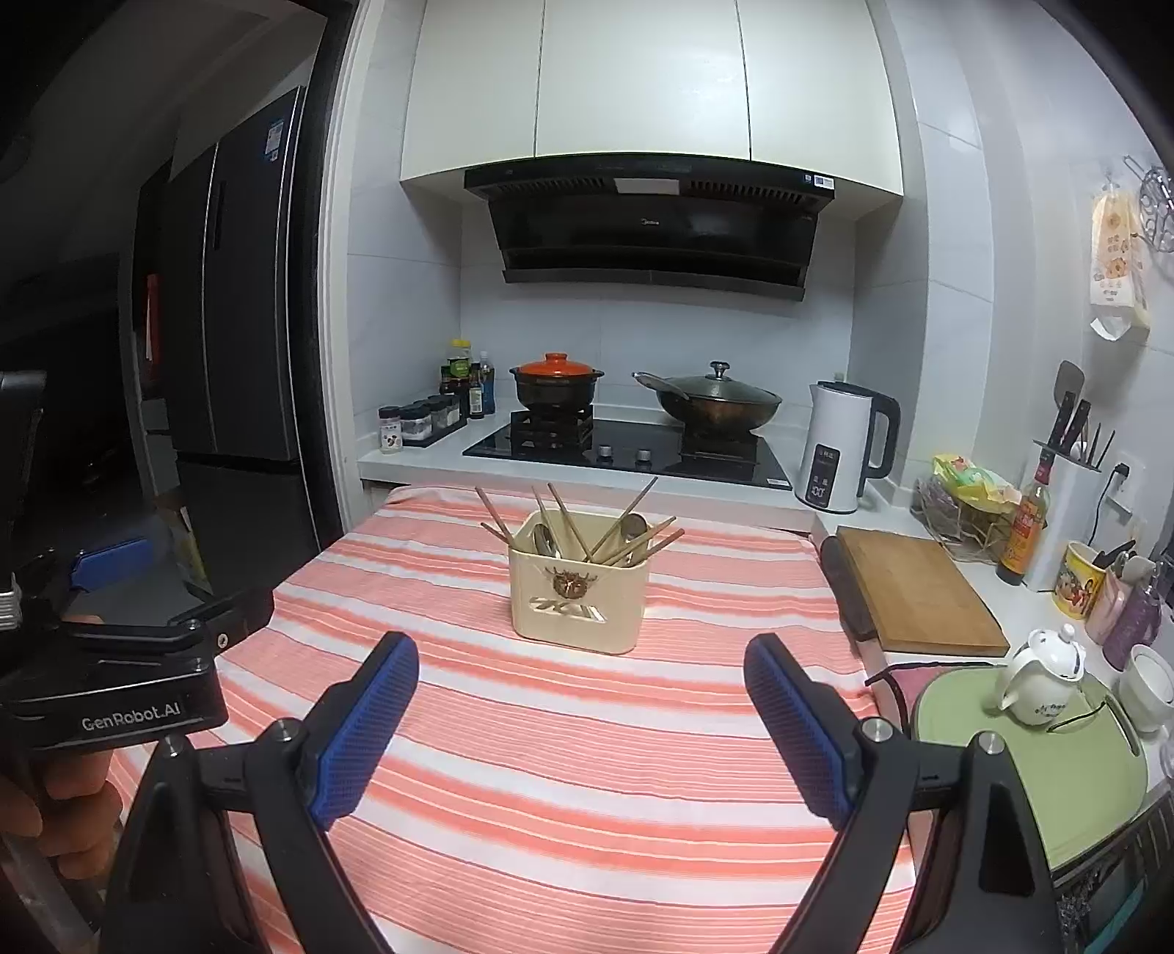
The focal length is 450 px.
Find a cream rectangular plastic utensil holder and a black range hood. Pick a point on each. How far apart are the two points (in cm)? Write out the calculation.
Cream rectangular plastic utensil holder: pixel (577, 604), depth ≈ 51.4 cm
Black range hood: pixel (601, 216), depth ≈ 102.5 cm
Gap in the image plane ≈ 89.0 cm
Depth gap = 102.5 - 51.4 = 51.1 cm
Distance = √(gap in the image plane² + depth gap²) = √(89.0² + 51.1²) = 102.6 cm
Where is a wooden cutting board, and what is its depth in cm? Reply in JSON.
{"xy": [923, 604], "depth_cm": 46.9}
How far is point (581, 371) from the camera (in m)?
1.108
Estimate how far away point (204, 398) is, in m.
1.036
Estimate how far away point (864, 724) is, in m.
0.073
